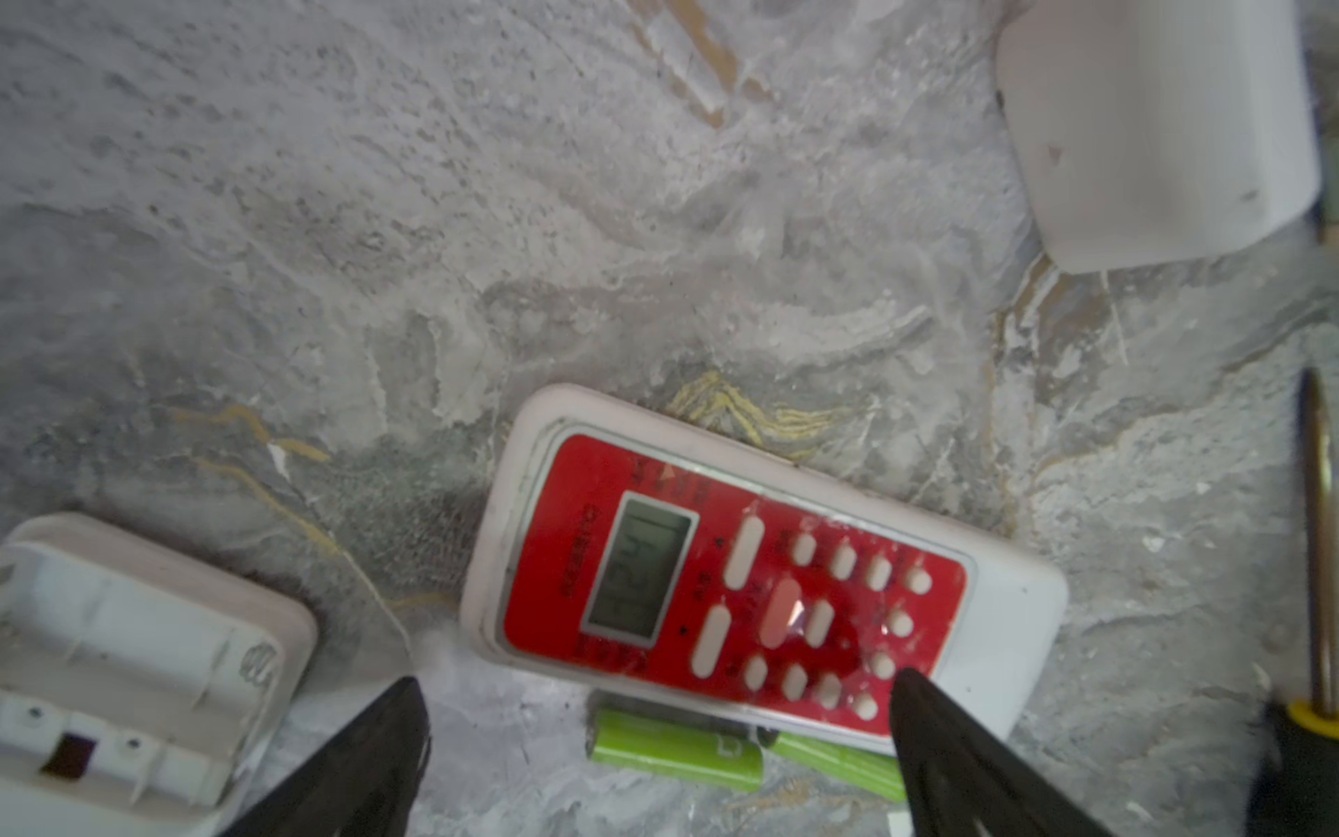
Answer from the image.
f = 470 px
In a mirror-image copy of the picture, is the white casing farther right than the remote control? yes
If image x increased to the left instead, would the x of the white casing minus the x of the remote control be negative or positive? positive
